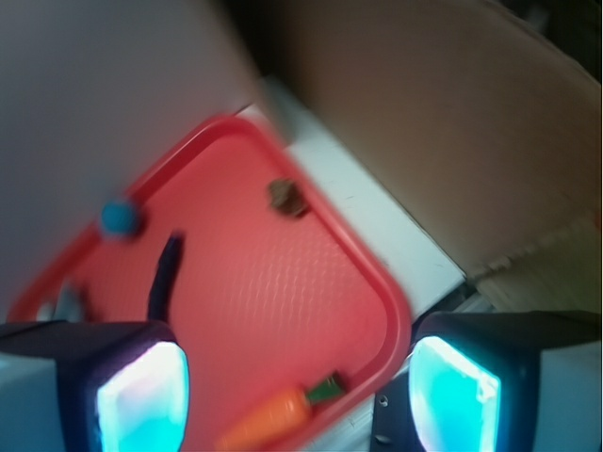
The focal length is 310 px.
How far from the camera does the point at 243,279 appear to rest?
0.29 meters

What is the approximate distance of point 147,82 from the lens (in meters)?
0.28

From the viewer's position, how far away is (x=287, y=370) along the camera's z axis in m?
0.26

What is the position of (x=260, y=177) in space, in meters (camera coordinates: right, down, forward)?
(-0.026, -0.053, 0.312)

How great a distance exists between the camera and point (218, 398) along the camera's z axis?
0.28 meters

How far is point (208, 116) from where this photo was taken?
1.111 ft

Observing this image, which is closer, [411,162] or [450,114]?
[450,114]

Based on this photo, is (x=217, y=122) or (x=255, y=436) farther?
(x=217, y=122)

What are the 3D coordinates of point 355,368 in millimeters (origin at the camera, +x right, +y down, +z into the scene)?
(56, 112, 248)

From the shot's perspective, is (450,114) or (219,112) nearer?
(450,114)

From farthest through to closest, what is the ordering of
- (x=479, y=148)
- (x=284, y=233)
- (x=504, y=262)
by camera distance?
(x=284, y=233) > (x=504, y=262) > (x=479, y=148)

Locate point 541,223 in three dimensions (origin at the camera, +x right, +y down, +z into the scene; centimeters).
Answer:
(11.6, -0.3, 13.3)

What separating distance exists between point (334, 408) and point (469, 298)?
13.6cm

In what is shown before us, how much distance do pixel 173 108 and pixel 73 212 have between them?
16.0 centimetres

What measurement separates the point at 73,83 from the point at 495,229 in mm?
331

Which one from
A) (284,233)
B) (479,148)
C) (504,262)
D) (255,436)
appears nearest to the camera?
(479,148)

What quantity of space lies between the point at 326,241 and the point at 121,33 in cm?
24.7

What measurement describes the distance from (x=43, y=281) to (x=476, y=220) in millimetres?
441

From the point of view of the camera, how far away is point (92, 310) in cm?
33.2

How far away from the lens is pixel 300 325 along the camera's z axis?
0.27 meters

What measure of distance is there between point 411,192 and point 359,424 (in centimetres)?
18.3

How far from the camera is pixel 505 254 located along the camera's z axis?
0.575 feet

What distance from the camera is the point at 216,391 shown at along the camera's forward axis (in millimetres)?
276
